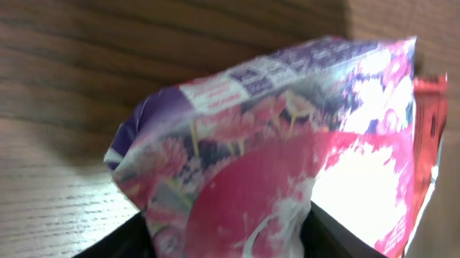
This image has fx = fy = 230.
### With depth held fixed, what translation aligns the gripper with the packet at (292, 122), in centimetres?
right 2.2 centimeters / up 3.8 centimeters

